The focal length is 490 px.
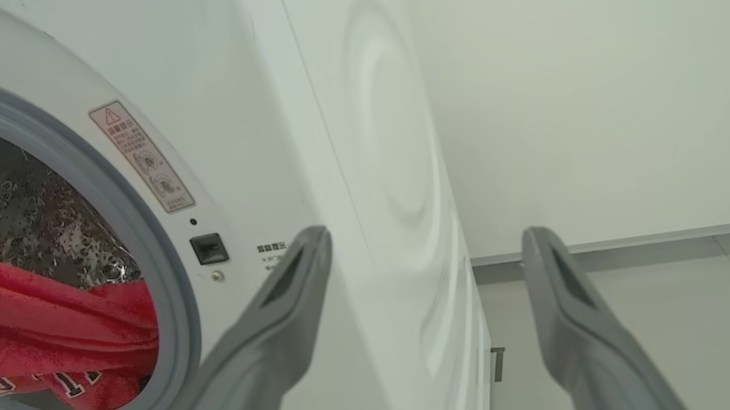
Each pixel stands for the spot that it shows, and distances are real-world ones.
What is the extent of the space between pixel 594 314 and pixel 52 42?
12.76 inches

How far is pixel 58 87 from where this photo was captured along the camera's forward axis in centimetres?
31.0

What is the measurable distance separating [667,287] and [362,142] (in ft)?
2.391

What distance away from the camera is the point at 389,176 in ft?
1.422

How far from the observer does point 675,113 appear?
2.561 feet

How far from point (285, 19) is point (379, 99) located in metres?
0.168

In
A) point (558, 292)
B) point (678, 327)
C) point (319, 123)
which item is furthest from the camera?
point (678, 327)

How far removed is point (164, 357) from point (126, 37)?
9.15 inches

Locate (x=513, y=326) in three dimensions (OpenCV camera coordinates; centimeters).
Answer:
(26.8, 22.1, 85.9)

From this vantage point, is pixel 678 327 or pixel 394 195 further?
pixel 678 327

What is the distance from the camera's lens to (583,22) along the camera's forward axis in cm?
77.1

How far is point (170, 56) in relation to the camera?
0.274m

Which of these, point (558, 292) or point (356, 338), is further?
point (356, 338)

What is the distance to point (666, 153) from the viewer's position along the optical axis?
80.4 centimetres

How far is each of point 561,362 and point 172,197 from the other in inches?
11.54

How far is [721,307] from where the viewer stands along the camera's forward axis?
733 millimetres

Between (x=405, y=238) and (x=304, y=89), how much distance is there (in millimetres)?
186

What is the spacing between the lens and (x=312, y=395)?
0.339 metres

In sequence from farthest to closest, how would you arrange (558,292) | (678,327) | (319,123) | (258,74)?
(678,327), (319,123), (258,74), (558,292)

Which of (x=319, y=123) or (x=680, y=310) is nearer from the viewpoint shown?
(x=319, y=123)

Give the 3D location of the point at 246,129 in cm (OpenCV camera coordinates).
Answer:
(-6.5, -4.1, 27.8)

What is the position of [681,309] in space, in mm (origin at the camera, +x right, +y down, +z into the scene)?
(524, 173, 760)

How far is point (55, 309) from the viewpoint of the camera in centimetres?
36.3
